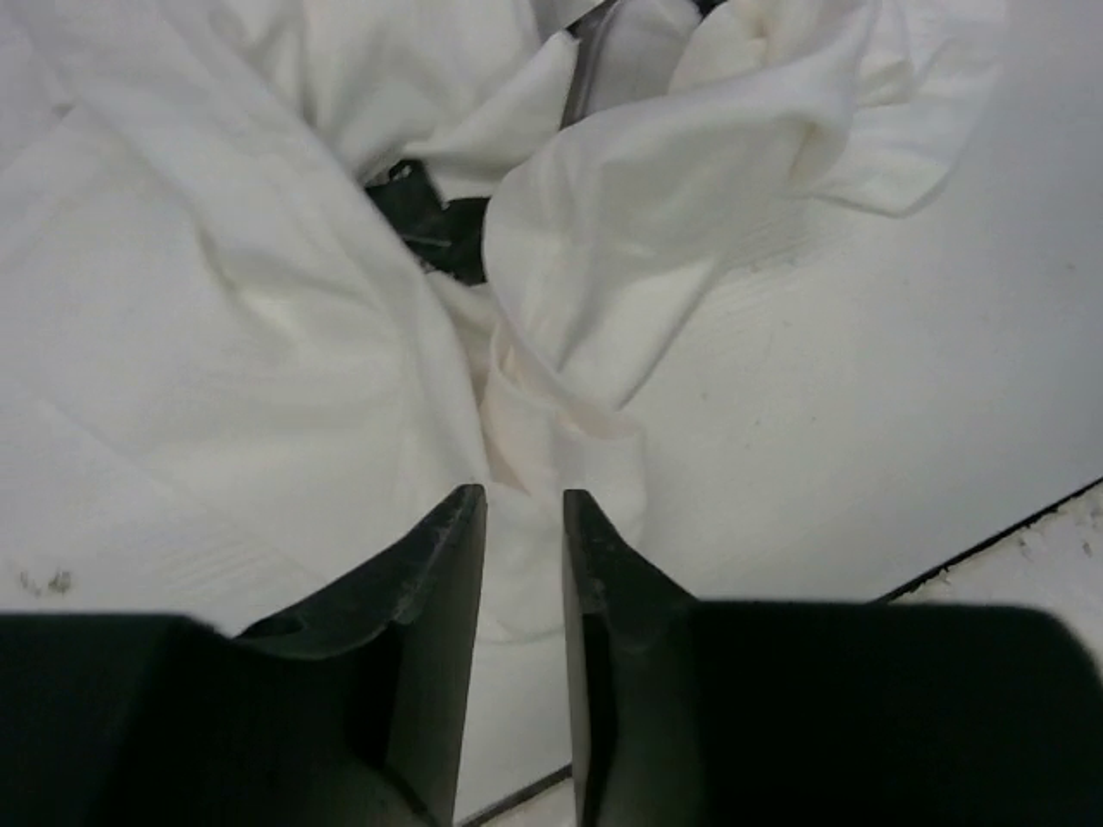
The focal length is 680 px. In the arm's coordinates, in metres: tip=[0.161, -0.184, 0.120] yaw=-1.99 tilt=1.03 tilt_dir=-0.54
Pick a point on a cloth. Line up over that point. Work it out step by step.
Cloth: at (247, 391)
Spot straight below the gripper: (475, 505)
Offset right in the picture ≈ -0.085 m
Offset up in the picture ≈ 0.040 m
Picture right, in the arm's axes = (cos(yaw), sin(yaw)) = (cos(-1.99), sin(-1.99)) = (-0.407, -0.913)
Picture up, in the arm's axes = (-sin(yaw), cos(yaw)) = (0.913, -0.407)
Move = offset right * picture right + offset up * picture up = -0.085 * (-0.407, -0.913) + 0.040 * (0.913, -0.407) = (0.071, 0.061) m
Goal = tip + move = (0.161, -0.184) + (0.071, 0.061) = (0.232, -0.123) m
Length of the move = sqrt(0.071^2 + 0.061^2) = 0.094 m
Already lined up (within 0.02 m)? 0.094 >= 0.02, so no
